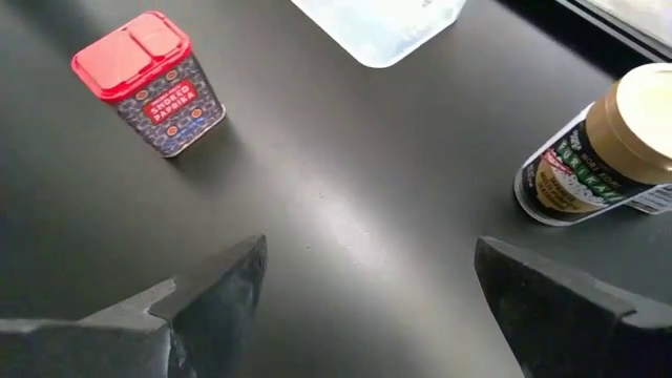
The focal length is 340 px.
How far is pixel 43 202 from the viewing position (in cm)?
25.8

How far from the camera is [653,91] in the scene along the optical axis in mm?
169

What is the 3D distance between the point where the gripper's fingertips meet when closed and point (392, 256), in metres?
0.144

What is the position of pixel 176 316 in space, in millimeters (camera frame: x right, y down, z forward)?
(-29, 22, 60)

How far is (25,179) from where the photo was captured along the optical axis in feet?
0.870

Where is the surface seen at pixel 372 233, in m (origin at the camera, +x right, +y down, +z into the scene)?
(0.026, 0.032, 0.253)

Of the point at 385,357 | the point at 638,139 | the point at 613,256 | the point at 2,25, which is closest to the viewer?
the point at 638,139

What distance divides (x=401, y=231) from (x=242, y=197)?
0.125m

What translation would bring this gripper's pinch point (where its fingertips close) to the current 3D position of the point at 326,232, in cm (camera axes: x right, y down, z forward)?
(-1.9, 1.2, 14.4)

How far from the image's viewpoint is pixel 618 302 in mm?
63

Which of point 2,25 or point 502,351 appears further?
point 2,25

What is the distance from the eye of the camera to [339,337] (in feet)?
0.746

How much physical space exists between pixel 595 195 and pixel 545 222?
5.6 centimetres

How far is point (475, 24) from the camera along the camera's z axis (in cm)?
32.7

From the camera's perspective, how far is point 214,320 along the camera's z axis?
0.244ft

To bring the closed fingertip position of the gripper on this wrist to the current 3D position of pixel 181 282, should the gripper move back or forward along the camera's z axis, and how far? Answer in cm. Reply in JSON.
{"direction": "back", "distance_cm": 3.8}

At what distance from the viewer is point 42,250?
24.5 cm

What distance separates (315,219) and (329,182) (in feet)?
0.106

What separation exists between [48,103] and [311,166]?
9.31 inches

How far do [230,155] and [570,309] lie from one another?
0.827ft

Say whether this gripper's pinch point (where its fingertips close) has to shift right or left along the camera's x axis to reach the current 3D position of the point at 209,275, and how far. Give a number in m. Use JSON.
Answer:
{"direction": "left", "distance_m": 0.039}

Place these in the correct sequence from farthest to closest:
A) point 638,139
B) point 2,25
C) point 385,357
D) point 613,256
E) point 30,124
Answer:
point 2,25 > point 30,124 > point 613,256 > point 385,357 > point 638,139

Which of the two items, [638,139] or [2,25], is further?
[2,25]

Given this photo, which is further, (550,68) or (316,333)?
(550,68)

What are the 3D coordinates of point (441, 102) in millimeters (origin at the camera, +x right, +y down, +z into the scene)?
(91, -78, 295)

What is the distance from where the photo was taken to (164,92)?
8.94 inches

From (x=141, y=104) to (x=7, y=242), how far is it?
15.1 centimetres
